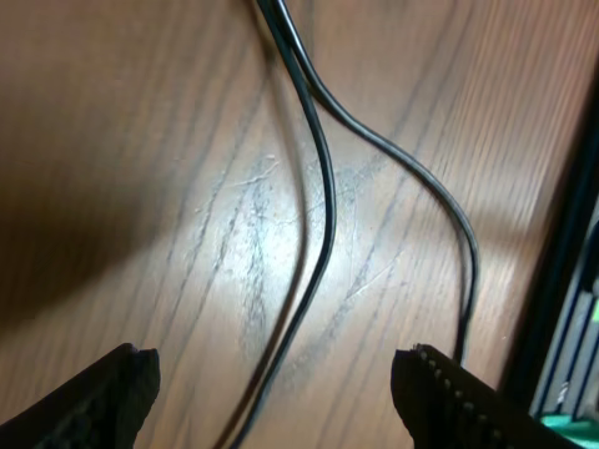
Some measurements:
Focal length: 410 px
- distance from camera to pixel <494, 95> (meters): 0.22
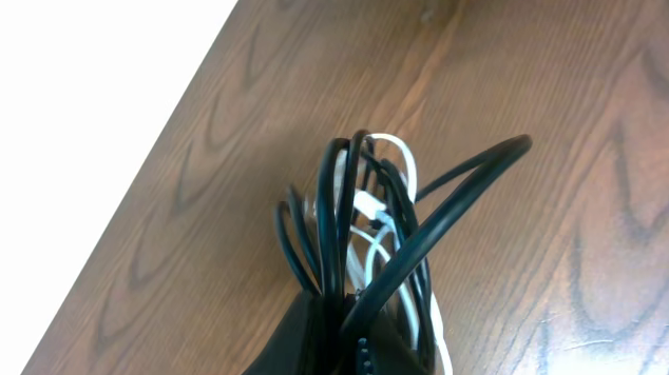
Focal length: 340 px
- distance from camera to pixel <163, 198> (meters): 0.48
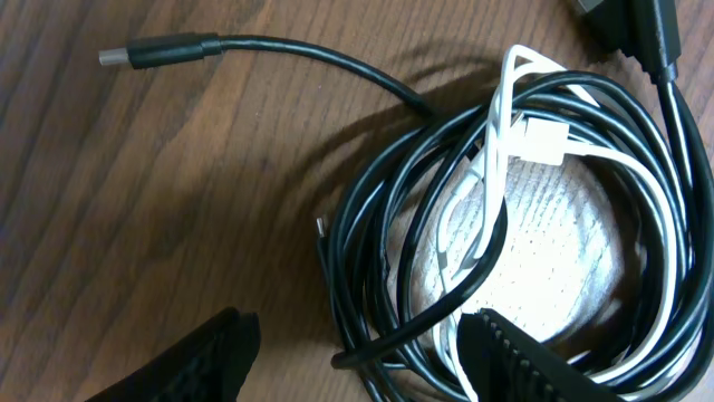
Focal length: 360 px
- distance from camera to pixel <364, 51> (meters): 0.13
